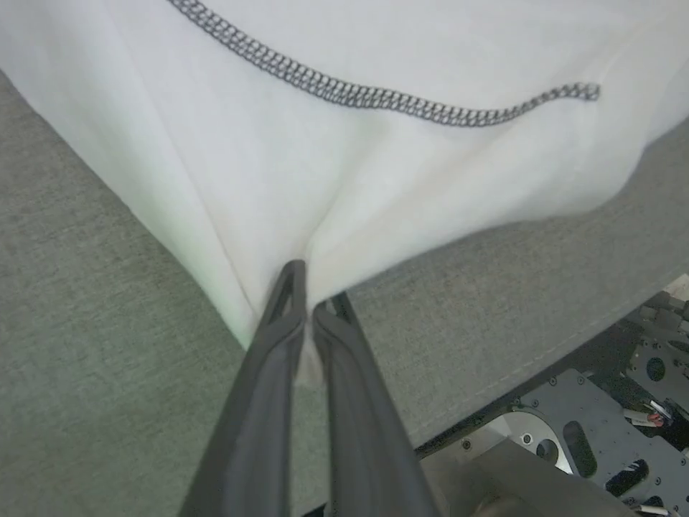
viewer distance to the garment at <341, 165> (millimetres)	117
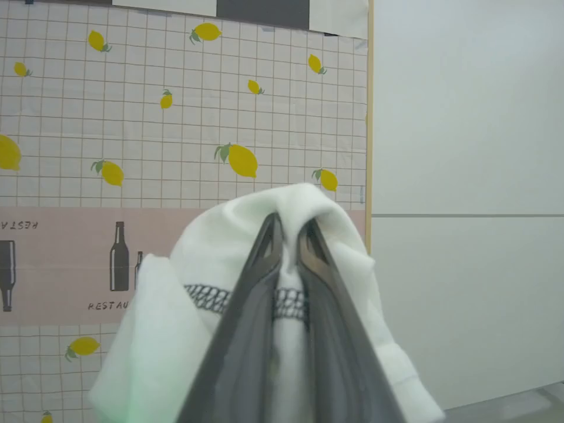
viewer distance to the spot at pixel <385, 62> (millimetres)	1064
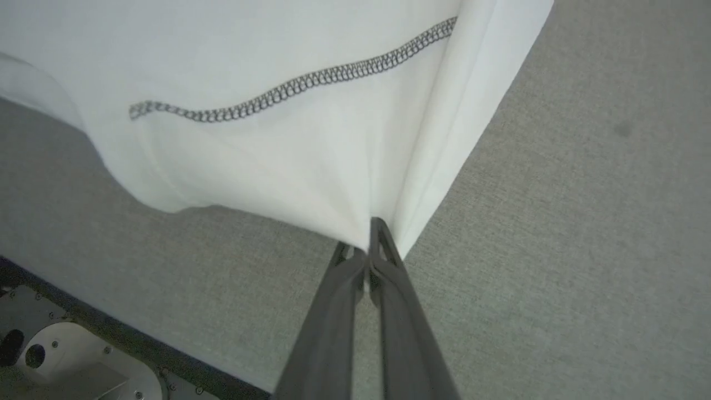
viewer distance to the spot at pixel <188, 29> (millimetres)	142
